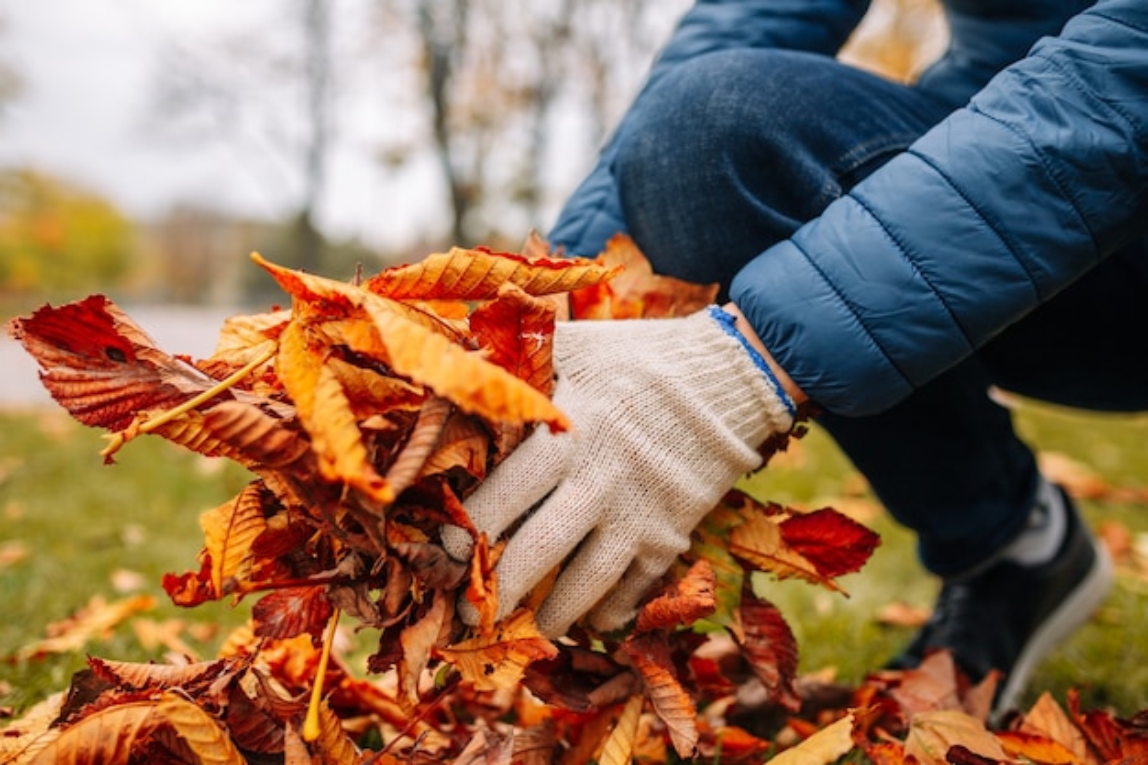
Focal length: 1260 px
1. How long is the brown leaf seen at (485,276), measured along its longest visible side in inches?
It's about 5.2 inches long.
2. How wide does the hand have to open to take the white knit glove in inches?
4.0 inches wide.
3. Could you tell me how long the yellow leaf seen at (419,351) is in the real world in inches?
6.3 inches, roughly.
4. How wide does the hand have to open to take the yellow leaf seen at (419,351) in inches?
Probably around 2.3 inches.
